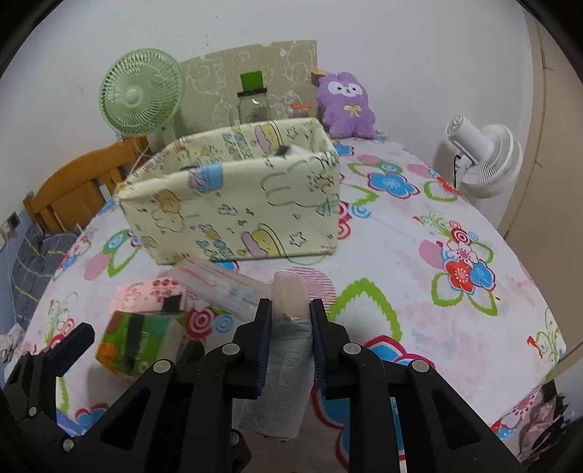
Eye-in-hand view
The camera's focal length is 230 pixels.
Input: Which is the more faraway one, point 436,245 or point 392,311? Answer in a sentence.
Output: Point 436,245, it's more distant.
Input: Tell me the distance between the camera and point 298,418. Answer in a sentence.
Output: I'd say 7.9 centimeters.
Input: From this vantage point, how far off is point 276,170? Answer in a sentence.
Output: It's roughly 14.8 centimeters from the lens.
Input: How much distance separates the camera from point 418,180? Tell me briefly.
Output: Around 31.8 centimeters.
